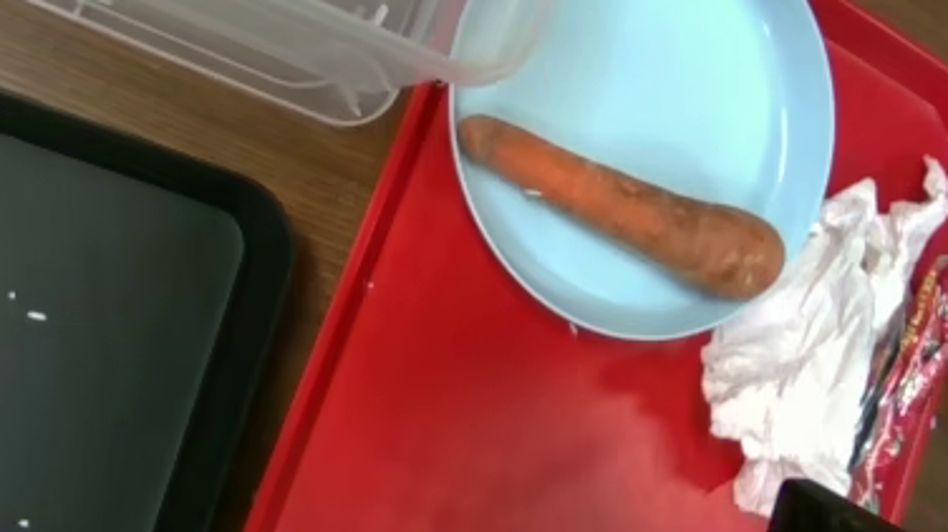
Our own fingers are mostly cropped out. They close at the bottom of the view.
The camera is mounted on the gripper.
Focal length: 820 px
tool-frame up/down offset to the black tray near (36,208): 43 millimeters down
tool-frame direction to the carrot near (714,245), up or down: down
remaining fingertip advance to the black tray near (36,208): 184 millimeters
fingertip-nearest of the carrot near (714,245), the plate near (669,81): the carrot
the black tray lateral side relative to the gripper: left
